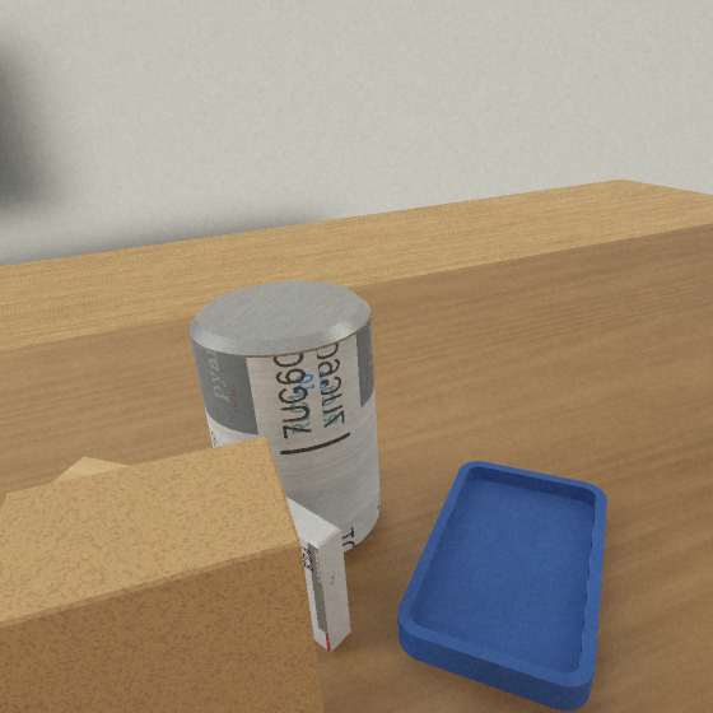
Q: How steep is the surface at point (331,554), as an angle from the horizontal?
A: ~90°
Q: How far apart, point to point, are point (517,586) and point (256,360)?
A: ~13.8 cm
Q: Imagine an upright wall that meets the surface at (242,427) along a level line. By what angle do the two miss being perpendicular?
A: ~90°
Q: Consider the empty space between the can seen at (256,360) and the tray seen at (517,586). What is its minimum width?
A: ~2.8 cm
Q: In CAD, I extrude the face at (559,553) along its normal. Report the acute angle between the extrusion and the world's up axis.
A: ~0°
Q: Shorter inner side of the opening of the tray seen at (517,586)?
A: ~6.0 cm
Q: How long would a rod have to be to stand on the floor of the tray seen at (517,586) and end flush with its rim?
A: ~0.8 cm
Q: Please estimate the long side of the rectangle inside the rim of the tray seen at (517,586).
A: ~9.9 cm
